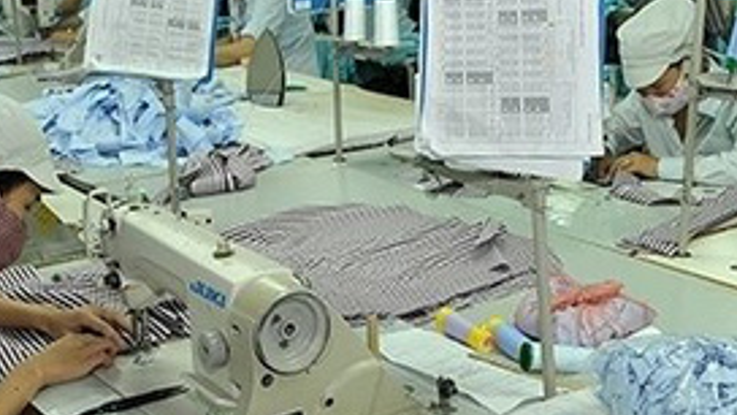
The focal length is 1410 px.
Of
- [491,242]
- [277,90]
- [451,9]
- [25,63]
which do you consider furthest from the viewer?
[25,63]

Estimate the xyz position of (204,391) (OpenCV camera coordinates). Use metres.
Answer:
(-0.27, 0.30, 2.35)

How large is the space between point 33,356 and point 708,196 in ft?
6.02

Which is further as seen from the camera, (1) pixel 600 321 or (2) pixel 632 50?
(2) pixel 632 50

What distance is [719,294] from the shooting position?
305cm

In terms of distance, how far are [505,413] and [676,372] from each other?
458 millimetres

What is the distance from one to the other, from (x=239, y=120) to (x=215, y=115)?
0.18 m

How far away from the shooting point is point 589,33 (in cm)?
223

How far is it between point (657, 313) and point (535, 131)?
0.80 metres

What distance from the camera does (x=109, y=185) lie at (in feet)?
13.7

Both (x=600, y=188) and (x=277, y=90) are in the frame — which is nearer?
(x=600, y=188)

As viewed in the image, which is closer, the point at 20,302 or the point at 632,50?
the point at 20,302

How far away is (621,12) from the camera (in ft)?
26.1

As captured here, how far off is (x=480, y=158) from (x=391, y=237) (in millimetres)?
1098

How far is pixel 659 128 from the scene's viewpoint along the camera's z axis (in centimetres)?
410

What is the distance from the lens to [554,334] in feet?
8.61

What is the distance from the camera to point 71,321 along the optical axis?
278 centimetres

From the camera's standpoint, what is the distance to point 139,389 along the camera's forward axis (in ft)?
8.52

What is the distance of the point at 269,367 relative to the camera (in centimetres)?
221

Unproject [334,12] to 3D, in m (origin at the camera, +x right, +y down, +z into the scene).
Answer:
(-0.10, -0.59, 4.29)

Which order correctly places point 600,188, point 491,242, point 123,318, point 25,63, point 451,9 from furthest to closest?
1. point 25,63
2. point 600,188
3. point 491,242
4. point 123,318
5. point 451,9

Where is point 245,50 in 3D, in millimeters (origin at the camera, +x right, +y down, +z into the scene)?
(-539, -690, 6208)

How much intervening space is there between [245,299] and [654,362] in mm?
644
